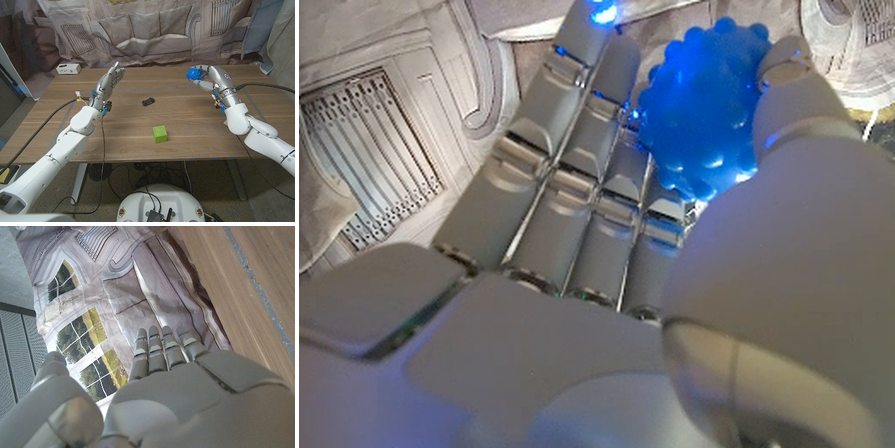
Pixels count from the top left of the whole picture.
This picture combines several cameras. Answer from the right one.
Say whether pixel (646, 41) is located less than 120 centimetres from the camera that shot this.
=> Yes
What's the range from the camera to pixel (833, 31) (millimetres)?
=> Approximately 645 millimetres
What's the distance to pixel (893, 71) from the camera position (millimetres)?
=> Approximately 711 millimetres
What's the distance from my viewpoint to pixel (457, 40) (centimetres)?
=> Approximately 46.4 centimetres
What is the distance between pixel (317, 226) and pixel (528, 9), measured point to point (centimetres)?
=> Approximately 36.0 centimetres
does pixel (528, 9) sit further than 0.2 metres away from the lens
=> Yes
